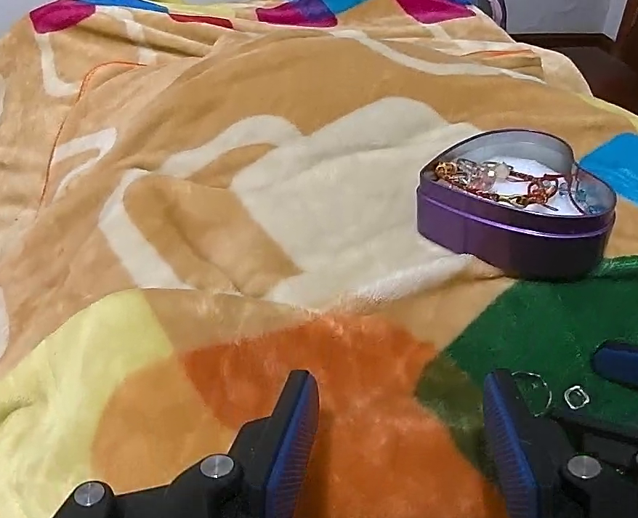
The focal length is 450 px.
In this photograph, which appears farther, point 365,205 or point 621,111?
point 621,111

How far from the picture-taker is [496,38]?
1.905 ft

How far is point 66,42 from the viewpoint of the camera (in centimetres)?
46.6

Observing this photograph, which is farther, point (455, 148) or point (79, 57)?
point (79, 57)

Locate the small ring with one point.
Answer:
(575, 397)

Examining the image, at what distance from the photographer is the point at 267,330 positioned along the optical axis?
175 millimetres

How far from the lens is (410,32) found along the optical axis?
1.947 feet

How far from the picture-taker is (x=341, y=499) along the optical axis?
0.373ft

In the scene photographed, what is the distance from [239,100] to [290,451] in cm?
26.5

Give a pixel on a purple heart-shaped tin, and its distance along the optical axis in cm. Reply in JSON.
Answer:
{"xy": [511, 230], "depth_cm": 18.9}

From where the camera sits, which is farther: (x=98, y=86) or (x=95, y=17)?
(x=95, y=17)

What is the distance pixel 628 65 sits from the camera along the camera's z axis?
1.627 meters

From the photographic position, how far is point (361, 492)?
0.115 meters

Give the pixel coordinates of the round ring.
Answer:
(532, 386)

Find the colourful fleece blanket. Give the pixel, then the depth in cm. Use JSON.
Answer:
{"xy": [227, 207], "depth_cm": 24.7}

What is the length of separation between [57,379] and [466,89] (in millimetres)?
334

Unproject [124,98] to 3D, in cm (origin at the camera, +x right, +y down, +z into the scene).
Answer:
(-20.2, -15.9, 40.2)

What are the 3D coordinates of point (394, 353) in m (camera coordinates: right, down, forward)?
(0.030, 0.039, 0.179)

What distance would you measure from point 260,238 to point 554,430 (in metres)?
0.177

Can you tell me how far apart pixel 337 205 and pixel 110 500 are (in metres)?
0.200

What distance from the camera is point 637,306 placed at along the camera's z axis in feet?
0.575
